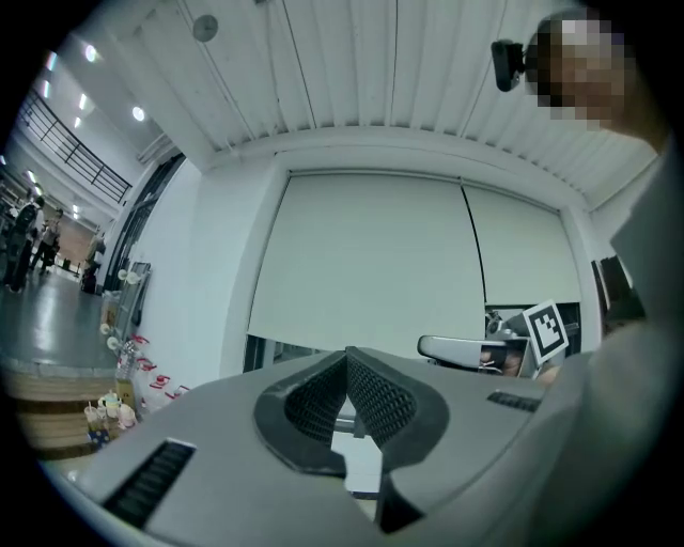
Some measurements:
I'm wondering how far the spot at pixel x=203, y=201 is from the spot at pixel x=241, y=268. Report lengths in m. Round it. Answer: Around 1.02m.
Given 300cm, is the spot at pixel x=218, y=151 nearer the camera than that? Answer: Yes.
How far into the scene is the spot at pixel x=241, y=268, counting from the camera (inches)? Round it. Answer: 38in or so.
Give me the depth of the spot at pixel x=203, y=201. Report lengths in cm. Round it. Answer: It's about 124cm away.
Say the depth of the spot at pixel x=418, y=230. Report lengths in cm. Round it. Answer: Looks like 108cm.
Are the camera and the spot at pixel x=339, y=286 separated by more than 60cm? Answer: Yes.
